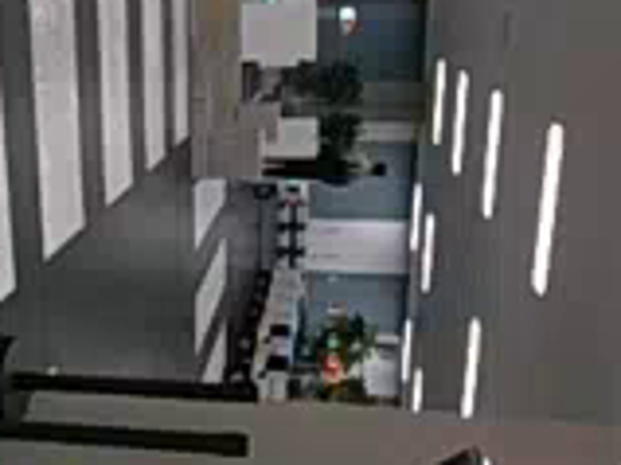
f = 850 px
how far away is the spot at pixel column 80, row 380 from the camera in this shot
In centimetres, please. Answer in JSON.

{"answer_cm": 283.9}

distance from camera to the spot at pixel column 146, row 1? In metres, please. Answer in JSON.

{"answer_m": 4.887}

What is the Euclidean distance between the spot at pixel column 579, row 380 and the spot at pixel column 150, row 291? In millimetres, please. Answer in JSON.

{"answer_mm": 2762}

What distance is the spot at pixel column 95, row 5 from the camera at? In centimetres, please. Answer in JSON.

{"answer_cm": 384.3}

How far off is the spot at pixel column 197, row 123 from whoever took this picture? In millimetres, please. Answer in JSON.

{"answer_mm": 6739}

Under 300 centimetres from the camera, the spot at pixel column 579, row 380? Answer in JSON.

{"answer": false}

